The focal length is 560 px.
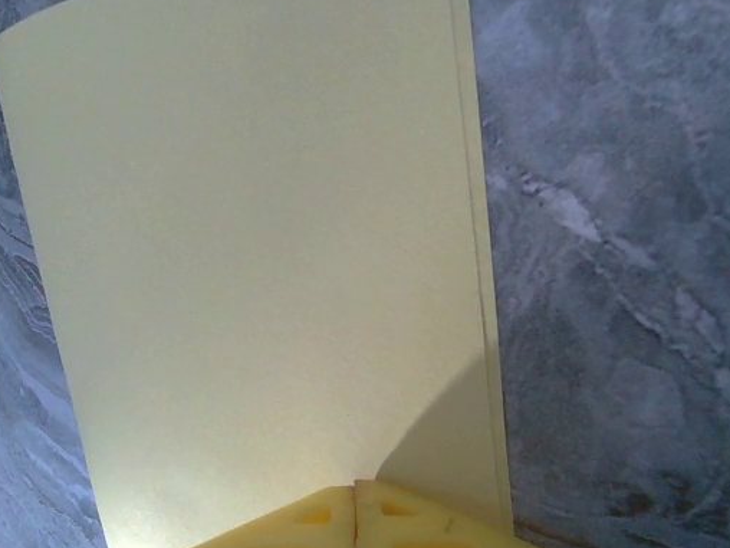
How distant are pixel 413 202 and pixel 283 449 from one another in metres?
0.049

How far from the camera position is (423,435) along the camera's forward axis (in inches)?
3.30

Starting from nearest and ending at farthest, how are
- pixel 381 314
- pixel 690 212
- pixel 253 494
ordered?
1. pixel 690 212
2. pixel 381 314
3. pixel 253 494

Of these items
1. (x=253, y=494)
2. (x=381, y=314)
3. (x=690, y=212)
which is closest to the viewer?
(x=690, y=212)

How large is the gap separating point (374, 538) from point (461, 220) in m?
0.043

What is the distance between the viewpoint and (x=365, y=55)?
7.9 cm

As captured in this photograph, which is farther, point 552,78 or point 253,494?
point 253,494

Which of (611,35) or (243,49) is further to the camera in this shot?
(243,49)

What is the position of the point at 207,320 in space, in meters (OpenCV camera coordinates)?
(-0.029, 0.008, 0.101)

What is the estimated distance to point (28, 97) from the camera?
0.122 metres

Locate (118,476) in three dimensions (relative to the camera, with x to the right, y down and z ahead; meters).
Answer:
(-0.059, 0.048, 0.130)

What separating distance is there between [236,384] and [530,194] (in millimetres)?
61

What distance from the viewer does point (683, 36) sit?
59mm

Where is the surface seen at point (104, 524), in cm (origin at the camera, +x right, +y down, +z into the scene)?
(-6.7, 6.5, 13.9)

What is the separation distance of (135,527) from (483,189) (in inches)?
4.60

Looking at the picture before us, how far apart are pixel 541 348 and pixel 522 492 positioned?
0.021 metres

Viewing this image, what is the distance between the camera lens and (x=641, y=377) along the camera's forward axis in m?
0.067

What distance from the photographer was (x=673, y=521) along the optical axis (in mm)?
67

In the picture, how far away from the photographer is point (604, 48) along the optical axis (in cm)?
6.3

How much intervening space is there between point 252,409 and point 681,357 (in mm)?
68

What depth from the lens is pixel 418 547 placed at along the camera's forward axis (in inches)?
2.75

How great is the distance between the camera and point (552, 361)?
0.072m

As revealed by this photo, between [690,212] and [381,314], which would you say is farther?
[381,314]
